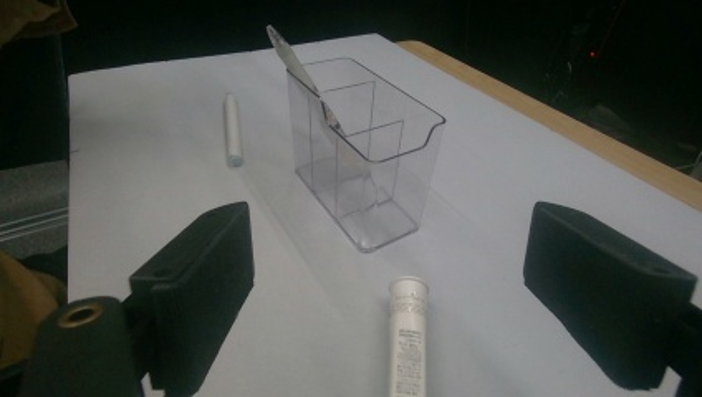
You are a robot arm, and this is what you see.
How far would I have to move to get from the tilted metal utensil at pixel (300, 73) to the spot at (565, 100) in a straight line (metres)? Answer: My estimate is 1.977 m.
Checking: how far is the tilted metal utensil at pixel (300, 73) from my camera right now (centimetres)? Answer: I'd say 28.6 cm.
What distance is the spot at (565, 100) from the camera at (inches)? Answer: Looks like 72.6 in.
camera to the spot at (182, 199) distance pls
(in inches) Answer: It's about 12.4 in away.
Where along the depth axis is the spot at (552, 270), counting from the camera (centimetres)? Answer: Estimated at 8.5 cm.
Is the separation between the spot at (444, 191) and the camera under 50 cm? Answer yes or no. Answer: Yes.
